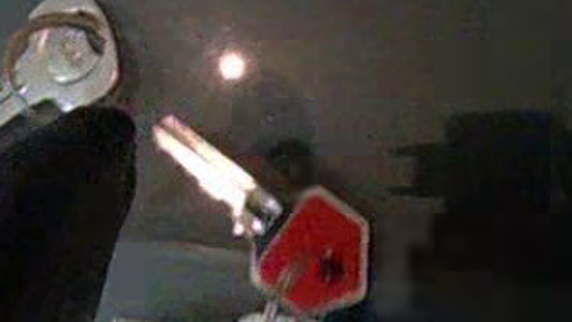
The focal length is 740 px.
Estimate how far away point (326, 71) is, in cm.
13.9
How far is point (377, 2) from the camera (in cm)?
13.9
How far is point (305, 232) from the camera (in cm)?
13.5
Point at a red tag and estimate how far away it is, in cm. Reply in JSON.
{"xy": [312, 259], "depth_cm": 13.4}
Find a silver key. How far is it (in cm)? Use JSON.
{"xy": [58, 69], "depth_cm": 14.1}
